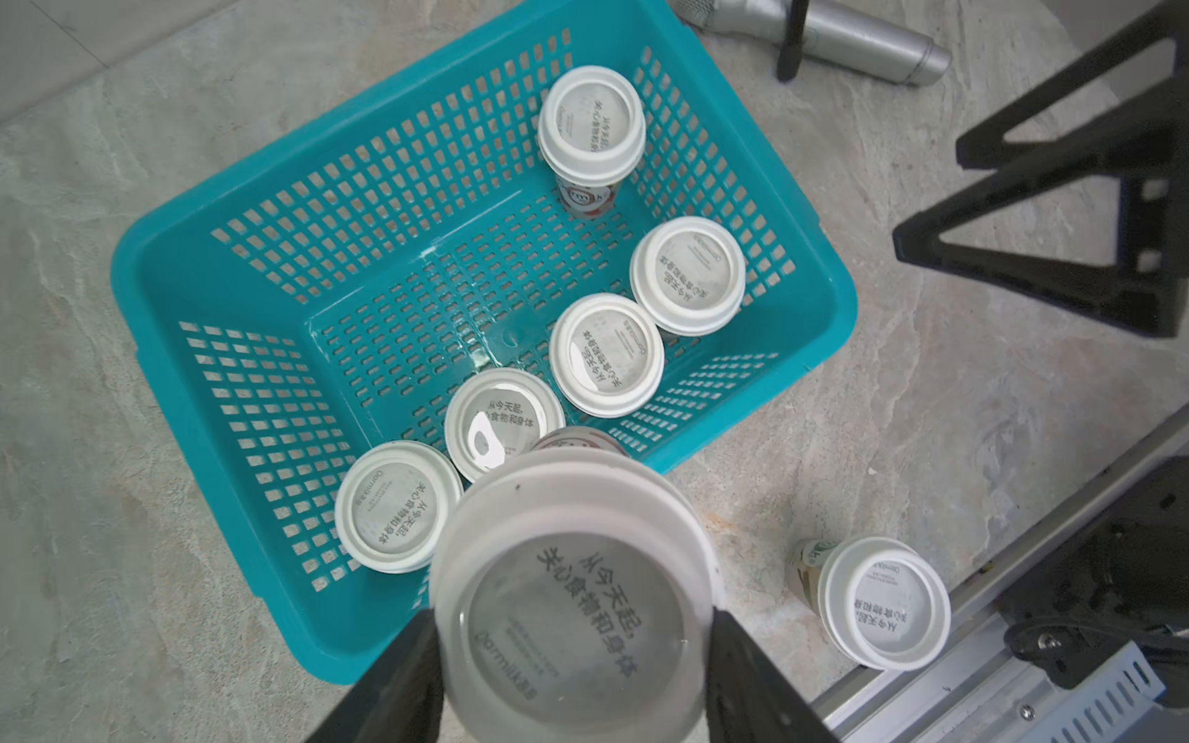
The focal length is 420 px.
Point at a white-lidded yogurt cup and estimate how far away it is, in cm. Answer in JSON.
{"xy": [573, 553], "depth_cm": 8.5}
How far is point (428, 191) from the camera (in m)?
0.294
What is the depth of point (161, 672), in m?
0.290
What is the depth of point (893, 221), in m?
0.350
